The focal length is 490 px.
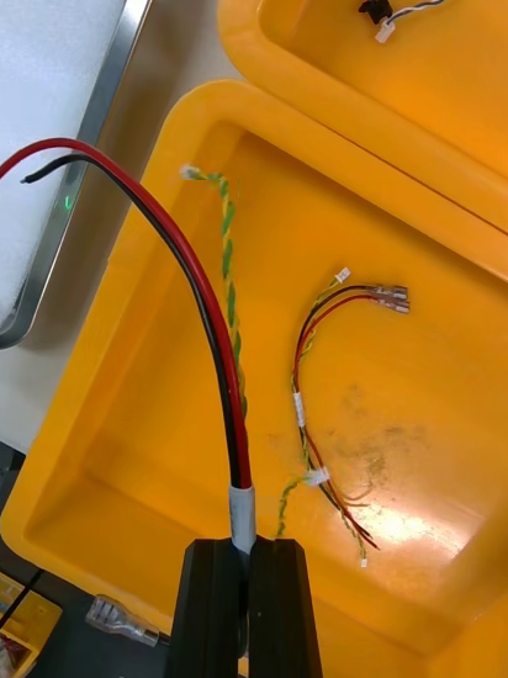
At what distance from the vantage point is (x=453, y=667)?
0.355 metres

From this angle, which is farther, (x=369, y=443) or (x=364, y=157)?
(x=369, y=443)

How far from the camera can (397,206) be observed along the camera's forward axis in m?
0.185

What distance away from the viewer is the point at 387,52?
218 millimetres

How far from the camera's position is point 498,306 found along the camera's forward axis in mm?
259

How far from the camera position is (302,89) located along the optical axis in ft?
0.568

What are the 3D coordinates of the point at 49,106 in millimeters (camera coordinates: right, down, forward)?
(-107, -122, 246)

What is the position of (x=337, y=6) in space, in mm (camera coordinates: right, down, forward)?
(38, -151, 213)

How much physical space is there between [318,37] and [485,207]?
11.3 cm

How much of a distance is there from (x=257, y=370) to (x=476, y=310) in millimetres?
128

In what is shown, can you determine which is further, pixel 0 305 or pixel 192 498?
pixel 192 498

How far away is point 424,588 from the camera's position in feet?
1.155

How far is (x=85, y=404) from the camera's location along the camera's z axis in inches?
10.14

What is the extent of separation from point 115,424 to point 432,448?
8.16 inches

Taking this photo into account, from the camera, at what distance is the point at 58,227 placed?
0.811ft

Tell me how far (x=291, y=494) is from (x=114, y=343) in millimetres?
170

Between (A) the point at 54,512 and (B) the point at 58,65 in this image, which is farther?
(A) the point at 54,512

